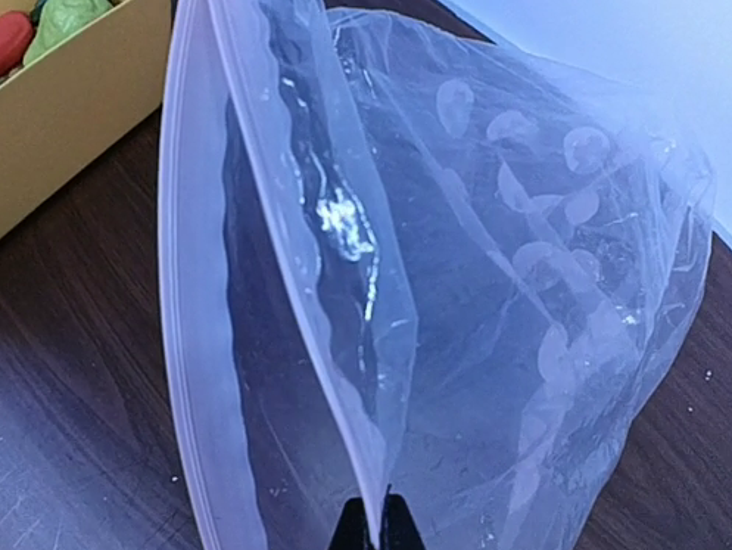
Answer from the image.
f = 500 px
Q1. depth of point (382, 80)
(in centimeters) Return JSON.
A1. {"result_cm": 37}

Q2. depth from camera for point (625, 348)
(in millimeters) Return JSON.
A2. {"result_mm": 310}

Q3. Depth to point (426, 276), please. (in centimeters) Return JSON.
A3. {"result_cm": 31}

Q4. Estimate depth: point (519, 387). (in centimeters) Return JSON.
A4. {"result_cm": 29}

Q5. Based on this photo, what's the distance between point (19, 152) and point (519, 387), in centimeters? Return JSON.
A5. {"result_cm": 33}

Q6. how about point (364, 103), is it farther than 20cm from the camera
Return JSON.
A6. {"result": true}

